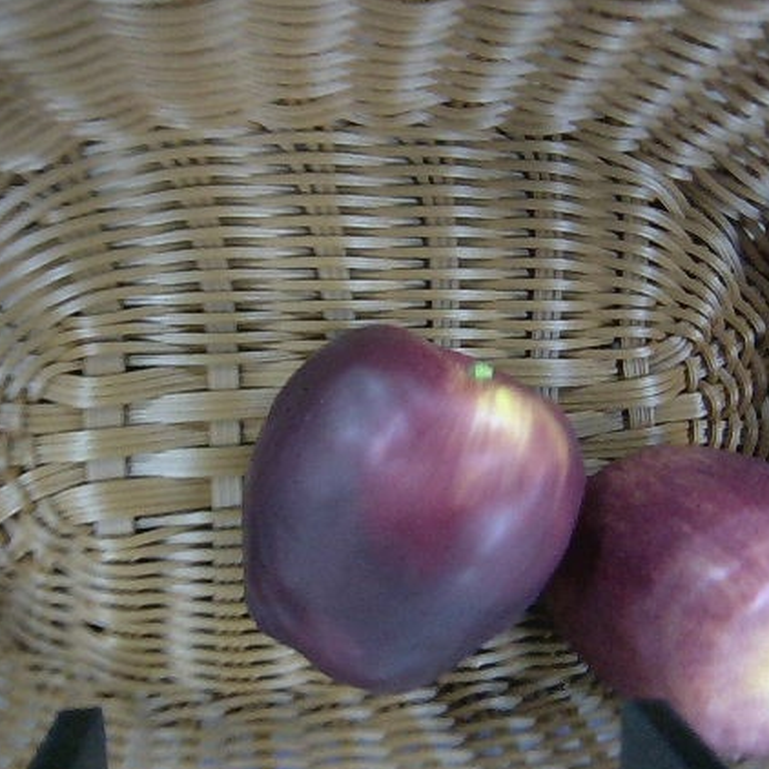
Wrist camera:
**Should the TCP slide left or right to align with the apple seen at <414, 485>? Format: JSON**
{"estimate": "right"}

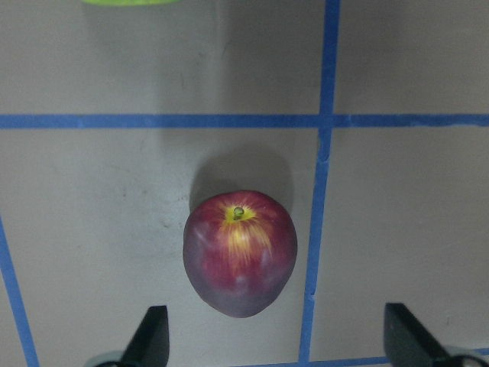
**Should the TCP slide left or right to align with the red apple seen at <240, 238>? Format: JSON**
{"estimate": "left"}

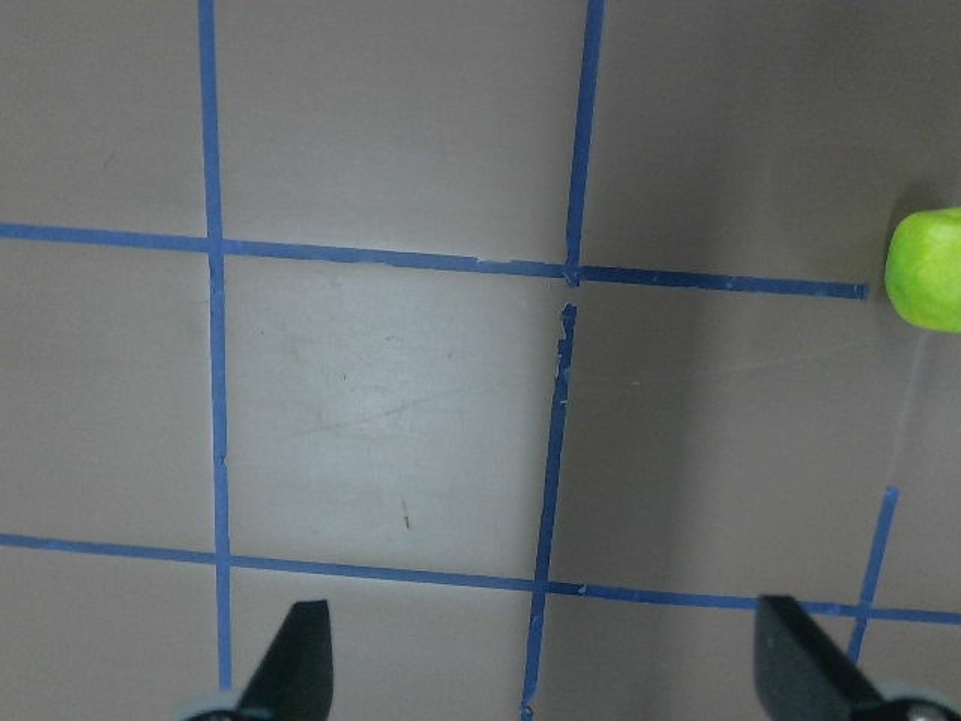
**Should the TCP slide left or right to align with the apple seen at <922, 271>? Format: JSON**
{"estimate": "right"}

